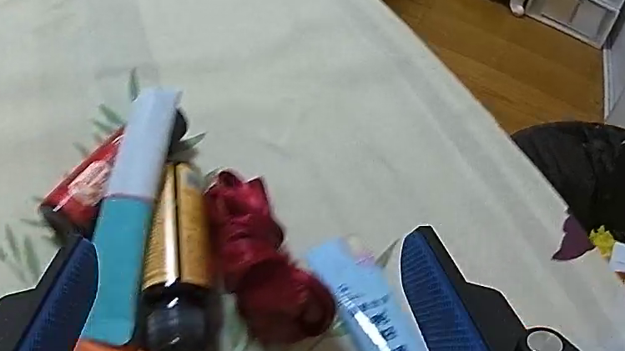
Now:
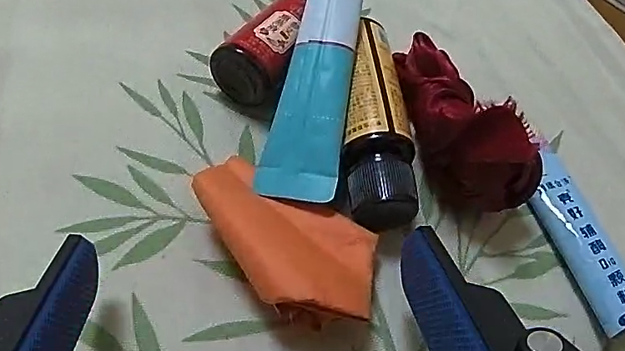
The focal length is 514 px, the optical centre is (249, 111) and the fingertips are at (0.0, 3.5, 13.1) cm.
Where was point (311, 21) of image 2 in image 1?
[118, 173]
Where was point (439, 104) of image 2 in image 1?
[236, 245]
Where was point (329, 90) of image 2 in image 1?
[127, 242]
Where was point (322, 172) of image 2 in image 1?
[120, 317]
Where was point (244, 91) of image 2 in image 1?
[69, 238]
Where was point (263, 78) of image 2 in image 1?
[77, 230]
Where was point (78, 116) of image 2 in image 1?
out of view
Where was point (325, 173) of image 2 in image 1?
[122, 319]
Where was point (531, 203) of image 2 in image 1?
[346, 324]
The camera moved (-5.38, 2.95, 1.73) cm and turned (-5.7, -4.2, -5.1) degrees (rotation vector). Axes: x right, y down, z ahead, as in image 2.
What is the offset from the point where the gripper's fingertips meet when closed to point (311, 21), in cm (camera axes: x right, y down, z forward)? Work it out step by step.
Same point in image 1: (118, 173)
Lens distortion: small
Corrected for the turn = (118, 173) rotated by (5.7, 4.2, 5.1) degrees = (155, 111)
Parallax in x = 155 − 311 = -156 px
Pixels from centre = 155 − 249 = -94 px
Depth = (focal length × move right − pixels from centre × move ahead) ÷ parallax = (514 × (-5.38) − (-94) × 1.73) ÷ (-156) = (-2765.32 − (-162.62)) ÷ (-156) = -2602.7 ÷ (-156) = 16.7 cm
Right of the camera = (x − centre x) × depth ÷ focal length = (311 − 249) × 16.7 ÷ 514 = 2.0 cm
Down from the camera = (y − centre y) × depth ÷ focal length = (21 − 111) × 16.7 ÷ 514 = -2.9 cm
Offset = (right, down, depth) − fingertips = (2.0, -2.9, 16.7) − (0.0, 3.5, 13.1) = (2.0, -6.4, 3.6) cm
Between the fingers? no
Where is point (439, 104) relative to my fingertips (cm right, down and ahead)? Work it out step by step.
Same point in image 1: (236, 245)
Lens distortion: small
Corrected for the turn = (236, 245) rotated by (5.7, 4.2, 5.1) degrees = (264, 192)
Parallax in x = 264 − 439 = -175 px
Pixels from centre = 264 − 249 = 15 px
Depth = (focal length × move right − pixels from centre × move ahead) ÷ parallax = (514 × (-5.38) − 15 × 1.73) ÷ (-175) = (-2765.32 − 25.95) ÷ (-175) = -2791.27 ÷ (-175) = 16.0 cm
Right of the camera ≈ 6.2 cm
Down from the camera ≈ -0.2 cm
Offset = (right, down, depth) − fingertips = (6.2, -0.2, 16.0) − (0.0, 3.5, 13.1) = (6.2, -3.7, 2.9) cm
Between the fingers? no
